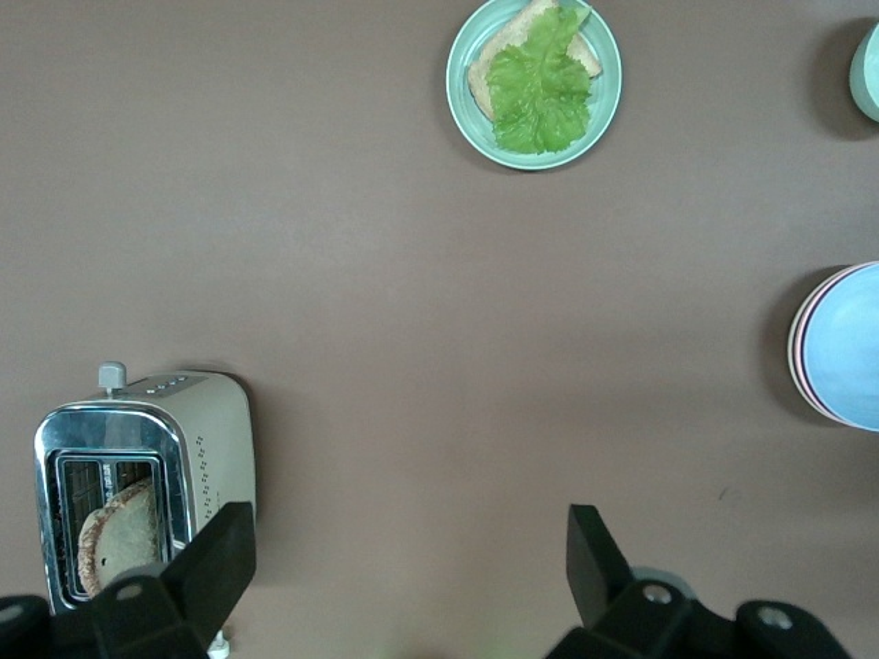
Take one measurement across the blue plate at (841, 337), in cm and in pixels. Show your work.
Physical span ≈ 16.5 cm
Edge pixels: (840, 280), (840, 419)
Span in pixels = 419 − 280 = 139 px
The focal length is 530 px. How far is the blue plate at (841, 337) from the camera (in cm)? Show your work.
Depth = focal length × physical span / span in pixels = 530 × 16.5 / 139 = 62.9 cm
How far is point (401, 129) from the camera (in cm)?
63.9
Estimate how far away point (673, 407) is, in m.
0.672
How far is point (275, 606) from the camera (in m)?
0.722
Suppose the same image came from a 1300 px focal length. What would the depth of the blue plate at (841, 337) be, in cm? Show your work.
Depth = focal length × physical span / span in pixels = 1300 × 16.5 / 139 = 154.3 cm
